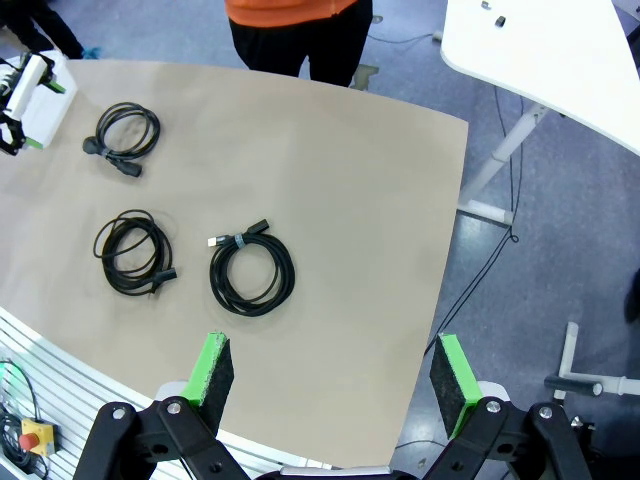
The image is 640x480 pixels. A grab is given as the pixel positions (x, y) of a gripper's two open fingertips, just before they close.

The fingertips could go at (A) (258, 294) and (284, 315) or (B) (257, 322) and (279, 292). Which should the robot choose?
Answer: A

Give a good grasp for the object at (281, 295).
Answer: [[263, 258], [283, 234]]

